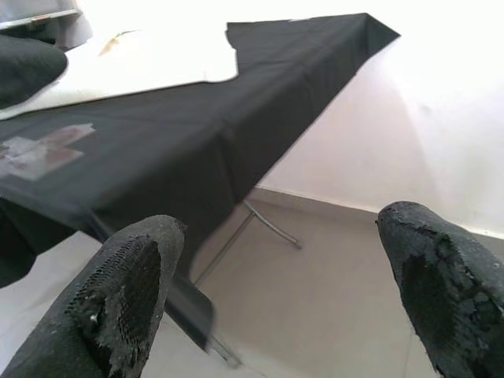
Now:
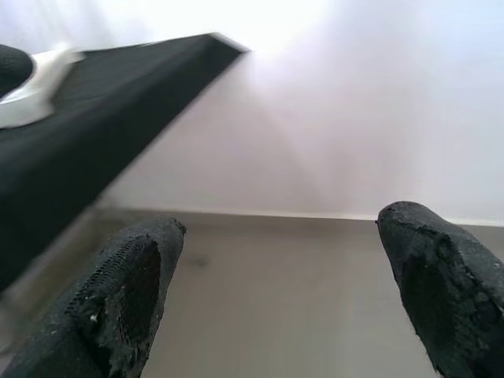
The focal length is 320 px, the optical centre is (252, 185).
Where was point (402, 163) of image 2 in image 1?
out of view
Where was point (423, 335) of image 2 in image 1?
on the gripper
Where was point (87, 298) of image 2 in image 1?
on the gripper
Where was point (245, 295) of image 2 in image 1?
[336, 282]
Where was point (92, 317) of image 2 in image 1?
on the gripper
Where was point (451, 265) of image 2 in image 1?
on the gripper
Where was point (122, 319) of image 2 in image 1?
on the gripper
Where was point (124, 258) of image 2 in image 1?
on the gripper
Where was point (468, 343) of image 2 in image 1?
on the gripper
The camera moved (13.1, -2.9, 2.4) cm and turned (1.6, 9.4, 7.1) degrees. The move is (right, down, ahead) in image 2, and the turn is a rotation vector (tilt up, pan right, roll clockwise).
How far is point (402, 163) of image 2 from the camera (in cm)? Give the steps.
In image 1: out of view, so can't triangulate
Depth: about 81.6 cm
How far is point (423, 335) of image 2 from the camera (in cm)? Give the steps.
In image 1: it moves with the camera, so can't triangulate
Depth: about 7.6 cm
